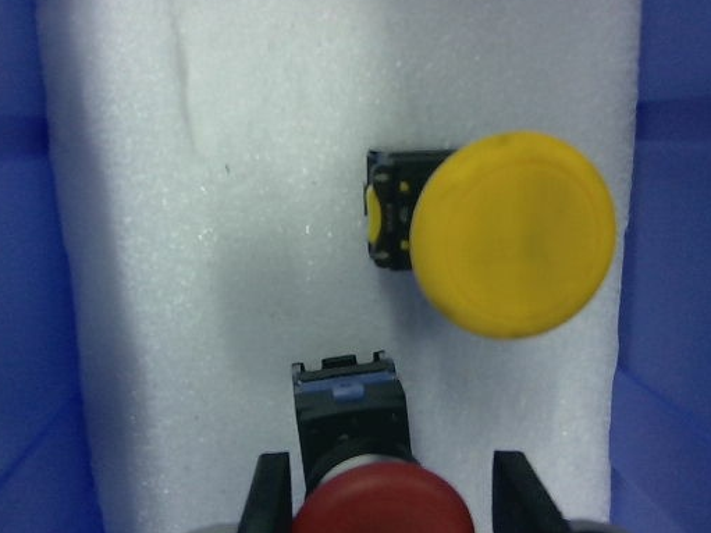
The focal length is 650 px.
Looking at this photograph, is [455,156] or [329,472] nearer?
[455,156]

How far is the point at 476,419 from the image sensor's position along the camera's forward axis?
0.677 feet

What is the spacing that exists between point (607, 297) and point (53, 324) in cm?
16.6

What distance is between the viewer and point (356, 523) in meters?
0.122

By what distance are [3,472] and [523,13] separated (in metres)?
0.182

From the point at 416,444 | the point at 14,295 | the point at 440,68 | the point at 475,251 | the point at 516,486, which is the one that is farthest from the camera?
the point at 416,444

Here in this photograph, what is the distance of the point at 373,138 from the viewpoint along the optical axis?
187 millimetres

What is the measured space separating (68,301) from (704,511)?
0.184 m

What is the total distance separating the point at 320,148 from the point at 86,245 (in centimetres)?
7.3

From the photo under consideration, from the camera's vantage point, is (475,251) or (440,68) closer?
(475,251)

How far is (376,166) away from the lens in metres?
0.150

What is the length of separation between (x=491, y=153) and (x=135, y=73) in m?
0.112

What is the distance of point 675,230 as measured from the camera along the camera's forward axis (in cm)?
17.9

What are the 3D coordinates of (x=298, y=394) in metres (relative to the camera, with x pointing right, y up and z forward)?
(-0.015, -0.034, 0.169)

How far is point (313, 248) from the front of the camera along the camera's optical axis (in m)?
0.191

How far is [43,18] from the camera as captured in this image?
17.5 cm

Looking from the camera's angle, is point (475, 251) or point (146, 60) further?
point (146, 60)

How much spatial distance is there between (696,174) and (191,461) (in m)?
0.166

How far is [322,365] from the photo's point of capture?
197 mm

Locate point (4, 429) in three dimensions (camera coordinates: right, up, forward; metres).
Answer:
(-0.084, -0.039, 0.153)

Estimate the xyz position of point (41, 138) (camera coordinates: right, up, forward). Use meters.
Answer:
(-0.087, 0.036, 0.177)

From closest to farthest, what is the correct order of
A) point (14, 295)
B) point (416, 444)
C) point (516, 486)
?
1. point (516, 486)
2. point (14, 295)
3. point (416, 444)

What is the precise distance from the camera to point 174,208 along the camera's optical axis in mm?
185
